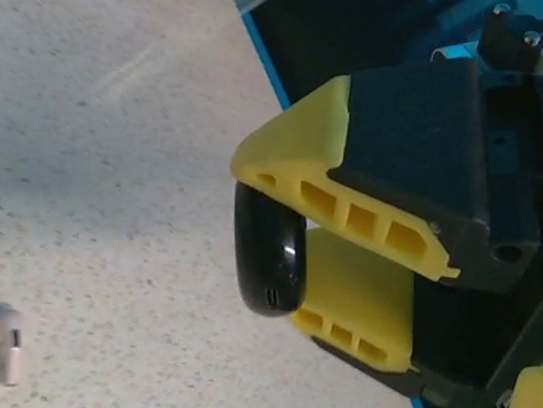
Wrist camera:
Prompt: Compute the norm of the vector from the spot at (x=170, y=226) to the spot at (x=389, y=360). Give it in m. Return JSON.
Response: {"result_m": 0.248}

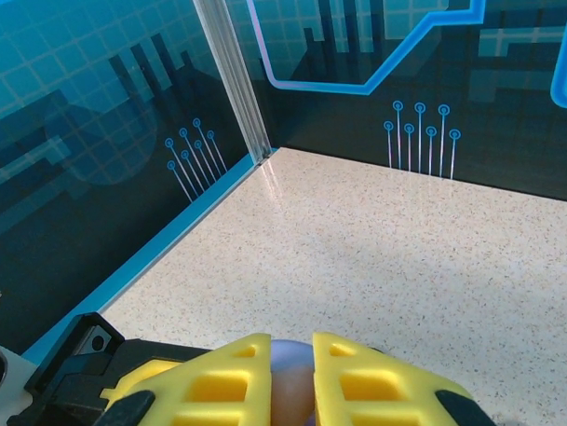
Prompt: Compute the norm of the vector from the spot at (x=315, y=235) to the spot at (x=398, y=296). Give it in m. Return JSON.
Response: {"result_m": 0.174}

